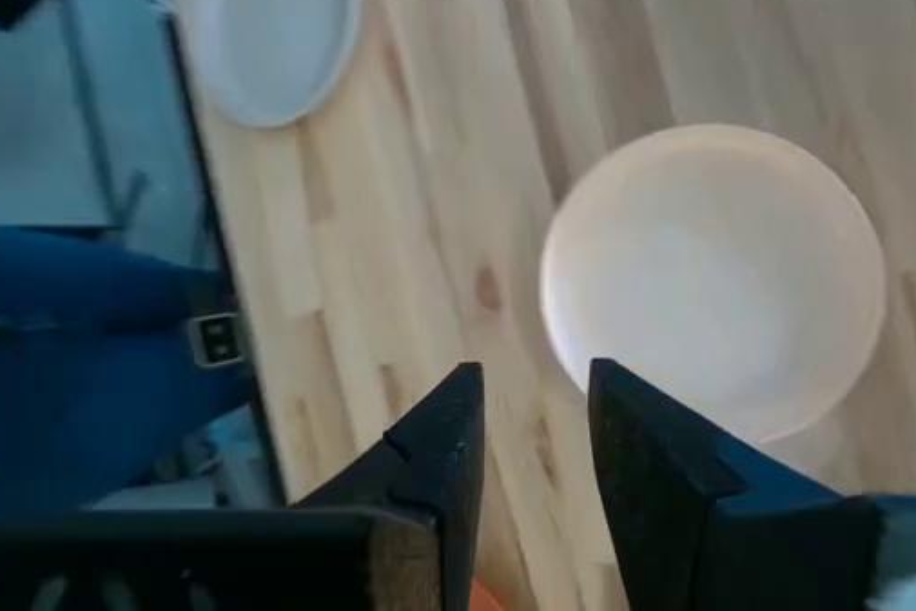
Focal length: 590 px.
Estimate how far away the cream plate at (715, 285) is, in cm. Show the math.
True span ≈ 18.6 cm
Edge pixels: (552, 223), (879, 325)
Span in pixels = √((879 - 552)² + (325 - 223)²) = 343 px
Distance from the camera = focal length · true span / span in pixels = 590 · 18.6 / 343 = 32.0 cm
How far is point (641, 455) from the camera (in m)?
0.078
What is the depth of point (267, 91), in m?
0.504
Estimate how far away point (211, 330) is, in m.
0.510
